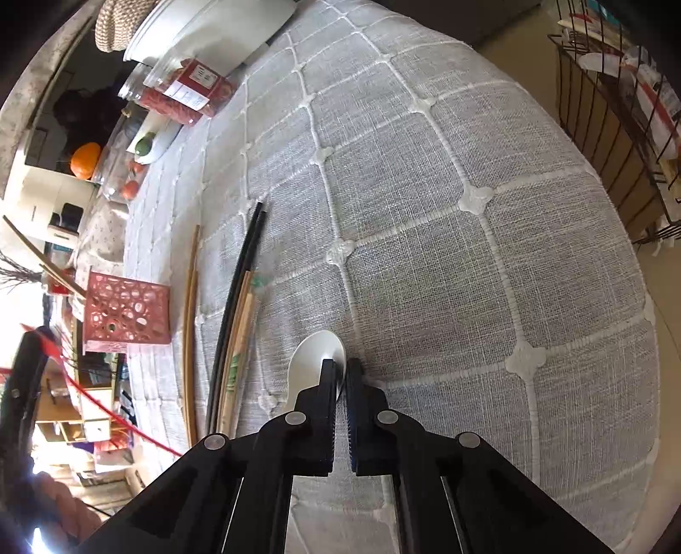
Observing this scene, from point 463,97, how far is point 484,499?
0.173 meters

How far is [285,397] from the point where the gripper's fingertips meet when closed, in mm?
42

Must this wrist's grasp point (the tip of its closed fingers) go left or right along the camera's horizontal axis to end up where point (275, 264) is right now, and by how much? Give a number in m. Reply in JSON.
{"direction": "left", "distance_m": 0.042}

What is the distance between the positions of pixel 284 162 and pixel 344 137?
5.0 centimetres

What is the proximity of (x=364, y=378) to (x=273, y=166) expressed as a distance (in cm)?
15.7

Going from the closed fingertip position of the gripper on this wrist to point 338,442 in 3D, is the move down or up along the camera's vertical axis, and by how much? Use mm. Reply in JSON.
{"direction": "down", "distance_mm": 37}

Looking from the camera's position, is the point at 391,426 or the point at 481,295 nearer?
the point at 391,426

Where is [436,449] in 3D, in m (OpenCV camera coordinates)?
(0.028, 0.044, 0.065)

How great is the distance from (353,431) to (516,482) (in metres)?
0.053

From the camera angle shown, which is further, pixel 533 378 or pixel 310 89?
pixel 310 89

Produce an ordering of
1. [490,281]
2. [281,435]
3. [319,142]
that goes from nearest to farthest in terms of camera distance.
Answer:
[281,435] → [490,281] → [319,142]

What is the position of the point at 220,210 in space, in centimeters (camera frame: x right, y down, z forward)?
(-10.6, -7.8, 20.2)

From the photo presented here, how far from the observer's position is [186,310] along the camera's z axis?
206 mm

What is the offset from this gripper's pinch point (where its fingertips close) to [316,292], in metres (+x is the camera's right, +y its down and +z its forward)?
(-0.015, -0.040, 0.009)

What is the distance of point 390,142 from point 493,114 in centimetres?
6.1

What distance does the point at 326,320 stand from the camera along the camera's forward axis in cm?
13.4

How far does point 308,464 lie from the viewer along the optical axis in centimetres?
6.6

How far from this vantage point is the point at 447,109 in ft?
0.349

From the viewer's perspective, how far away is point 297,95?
170 mm

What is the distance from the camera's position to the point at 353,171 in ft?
0.442

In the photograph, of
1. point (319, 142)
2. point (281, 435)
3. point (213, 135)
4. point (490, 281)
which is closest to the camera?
point (281, 435)

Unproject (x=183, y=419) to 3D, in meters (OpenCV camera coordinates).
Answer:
(-0.164, 0.123, 0.213)

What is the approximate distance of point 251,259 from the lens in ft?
0.555

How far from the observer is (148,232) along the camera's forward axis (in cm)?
30.8

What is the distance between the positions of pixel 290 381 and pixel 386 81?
198mm

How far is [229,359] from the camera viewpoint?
6.61 inches

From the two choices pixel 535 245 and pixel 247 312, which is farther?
pixel 247 312
